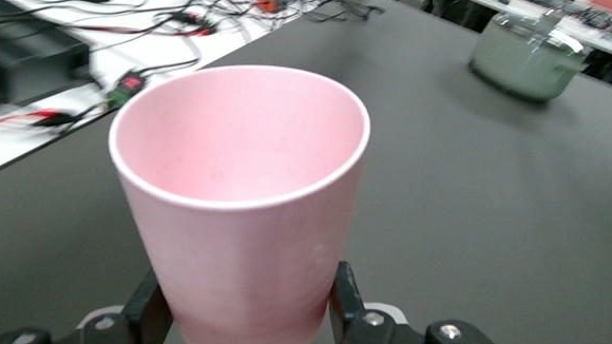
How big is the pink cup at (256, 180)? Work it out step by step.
Actual size ≈ 9.3 cm
Edge pixels: (215, 68), (313, 337)
Size in the image = sqrt((313 - 215)^2 + (337 - 68)^2) = 286 px
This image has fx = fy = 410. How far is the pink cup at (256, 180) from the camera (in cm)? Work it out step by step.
Depth = focal length * actual size / size in the image = 410 * 9.3 / 286 = 13.3 cm
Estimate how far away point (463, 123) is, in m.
0.79
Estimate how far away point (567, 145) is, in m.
0.84
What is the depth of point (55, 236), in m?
0.35
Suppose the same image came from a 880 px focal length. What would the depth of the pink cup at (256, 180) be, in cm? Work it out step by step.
Depth = focal length * actual size / size in the image = 880 * 9.3 / 286 = 28.6 cm
